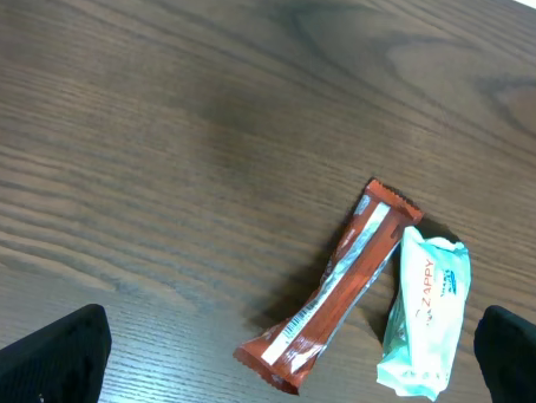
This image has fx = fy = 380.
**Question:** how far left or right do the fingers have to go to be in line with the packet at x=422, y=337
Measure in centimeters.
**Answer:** About 9.0 cm to the right, I think.

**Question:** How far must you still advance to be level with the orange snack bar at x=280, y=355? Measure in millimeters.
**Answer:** About 109 mm.

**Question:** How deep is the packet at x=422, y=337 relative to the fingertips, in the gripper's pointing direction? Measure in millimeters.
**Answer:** Looks like 121 mm.

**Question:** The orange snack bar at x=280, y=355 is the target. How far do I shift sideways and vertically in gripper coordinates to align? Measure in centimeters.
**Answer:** It's 0.7 cm to the left and 13.7 cm down.

